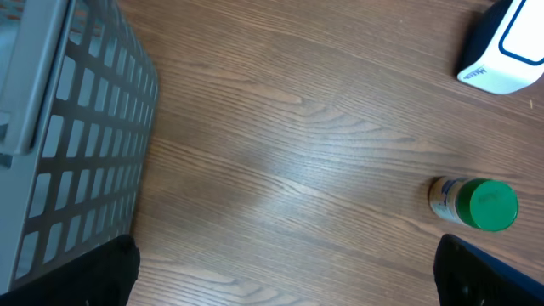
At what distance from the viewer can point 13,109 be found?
0.12m

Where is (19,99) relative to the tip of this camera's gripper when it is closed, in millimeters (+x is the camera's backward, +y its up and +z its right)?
(-28, 58, -114)

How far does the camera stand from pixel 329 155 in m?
0.41

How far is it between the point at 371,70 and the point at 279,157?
0.641 ft

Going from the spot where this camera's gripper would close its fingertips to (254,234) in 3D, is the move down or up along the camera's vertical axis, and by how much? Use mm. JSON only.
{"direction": "down", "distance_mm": 84}

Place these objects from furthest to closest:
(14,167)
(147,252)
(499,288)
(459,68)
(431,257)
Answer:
(459,68) → (147,252) → (14,167) → (431,257) → (499,288)

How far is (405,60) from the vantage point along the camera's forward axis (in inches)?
16.90

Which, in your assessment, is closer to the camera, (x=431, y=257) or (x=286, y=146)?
(x=431, y=257)

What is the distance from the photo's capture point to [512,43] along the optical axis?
0.37m

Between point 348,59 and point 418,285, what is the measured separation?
1.193 ft

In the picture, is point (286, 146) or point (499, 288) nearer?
point (499, 288)

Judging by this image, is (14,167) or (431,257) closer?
(431,257)

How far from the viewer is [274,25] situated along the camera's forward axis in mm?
415

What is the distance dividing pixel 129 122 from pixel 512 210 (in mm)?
466

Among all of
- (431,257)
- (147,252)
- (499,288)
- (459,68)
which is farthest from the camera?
(459,68)

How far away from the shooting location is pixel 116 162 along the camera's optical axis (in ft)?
0.88

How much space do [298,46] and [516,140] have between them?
0.38 metres

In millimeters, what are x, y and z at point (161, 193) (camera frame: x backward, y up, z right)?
(-395, -57, -161)

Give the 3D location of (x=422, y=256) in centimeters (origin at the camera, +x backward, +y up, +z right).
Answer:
(-9.1, -3.4, 5.0)

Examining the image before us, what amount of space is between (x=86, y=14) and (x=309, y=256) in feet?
1.24

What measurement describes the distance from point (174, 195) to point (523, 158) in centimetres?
54.9

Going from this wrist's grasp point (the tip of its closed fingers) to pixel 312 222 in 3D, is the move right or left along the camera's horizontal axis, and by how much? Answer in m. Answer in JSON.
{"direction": "right", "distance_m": 0.059}

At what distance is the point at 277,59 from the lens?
16.28 inches

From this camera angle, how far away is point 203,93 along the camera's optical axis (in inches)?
15.89

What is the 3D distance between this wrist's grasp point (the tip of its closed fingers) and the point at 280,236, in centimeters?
32.4

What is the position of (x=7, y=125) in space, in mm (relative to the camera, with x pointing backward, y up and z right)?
(-123, 13, -120)

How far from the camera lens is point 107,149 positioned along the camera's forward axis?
0.24 metres
